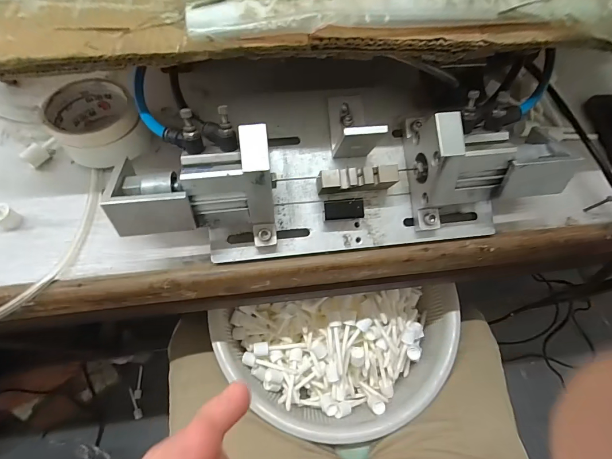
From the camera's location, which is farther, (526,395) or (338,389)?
(526,395)

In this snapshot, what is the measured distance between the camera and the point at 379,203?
0.320 m

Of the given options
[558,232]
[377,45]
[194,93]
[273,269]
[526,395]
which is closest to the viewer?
[377,45]

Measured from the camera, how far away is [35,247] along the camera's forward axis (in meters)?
0.312

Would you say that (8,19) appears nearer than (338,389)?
Yes

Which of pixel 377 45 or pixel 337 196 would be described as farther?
pixel 337 196

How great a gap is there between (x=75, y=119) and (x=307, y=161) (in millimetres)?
268

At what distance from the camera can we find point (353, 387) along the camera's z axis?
1.623 feet

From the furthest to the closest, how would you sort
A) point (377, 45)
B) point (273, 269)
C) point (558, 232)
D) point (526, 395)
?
point (526, 395) → point (558, 232) → point (273, 269) → point (377, 45)

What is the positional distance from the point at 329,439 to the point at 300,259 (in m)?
0.255

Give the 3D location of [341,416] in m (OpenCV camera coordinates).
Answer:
(0.049, 0.257, 0.446)

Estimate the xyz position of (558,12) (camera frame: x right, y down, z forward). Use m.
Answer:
(0.186, -0.160, 0.239)

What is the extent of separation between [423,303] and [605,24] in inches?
15.62

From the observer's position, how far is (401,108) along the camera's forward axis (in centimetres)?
32.8

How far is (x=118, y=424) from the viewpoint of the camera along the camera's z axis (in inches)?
33.95

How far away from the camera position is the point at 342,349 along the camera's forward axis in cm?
44.7

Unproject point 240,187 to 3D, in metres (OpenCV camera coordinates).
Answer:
(-0.051, -0.033, 0.253)

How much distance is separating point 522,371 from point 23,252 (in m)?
1.252

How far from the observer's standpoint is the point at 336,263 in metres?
0.314

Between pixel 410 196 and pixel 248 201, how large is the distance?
0.533 feet

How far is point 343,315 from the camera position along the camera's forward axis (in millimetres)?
455

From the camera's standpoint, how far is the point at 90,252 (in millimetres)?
315

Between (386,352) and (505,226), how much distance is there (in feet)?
0.770
